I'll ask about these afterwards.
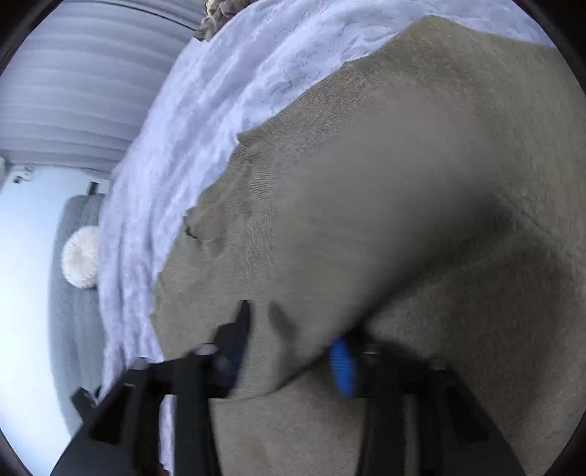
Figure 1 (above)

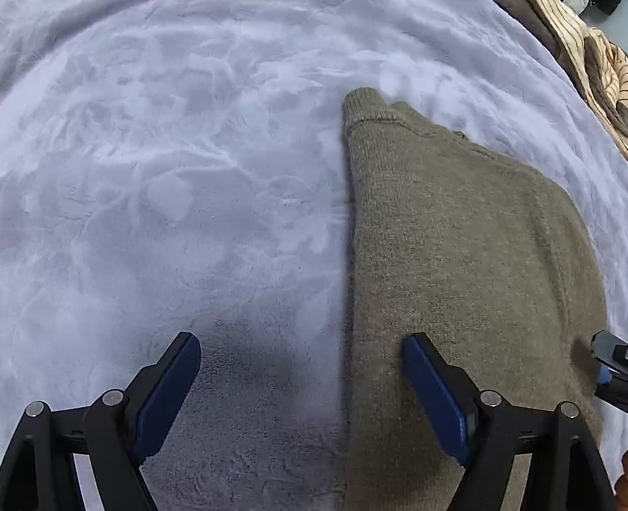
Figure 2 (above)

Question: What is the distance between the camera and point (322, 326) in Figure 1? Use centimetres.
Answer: 10.8

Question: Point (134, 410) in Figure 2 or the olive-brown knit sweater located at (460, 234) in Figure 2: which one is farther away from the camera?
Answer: olive-brown knit sweater located at (460, 234) in Figure 2

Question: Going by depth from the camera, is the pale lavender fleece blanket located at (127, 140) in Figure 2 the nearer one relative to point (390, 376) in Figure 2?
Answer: no

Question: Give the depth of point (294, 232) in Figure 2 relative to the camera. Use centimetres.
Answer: 15.1

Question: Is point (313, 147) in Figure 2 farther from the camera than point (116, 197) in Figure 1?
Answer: no

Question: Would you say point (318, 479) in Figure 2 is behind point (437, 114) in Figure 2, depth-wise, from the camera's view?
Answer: no

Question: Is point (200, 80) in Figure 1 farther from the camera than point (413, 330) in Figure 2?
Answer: yes

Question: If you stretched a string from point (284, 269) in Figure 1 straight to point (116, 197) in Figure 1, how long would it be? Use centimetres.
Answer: 124.6

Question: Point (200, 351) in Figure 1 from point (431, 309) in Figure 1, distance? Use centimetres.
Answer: 9.5

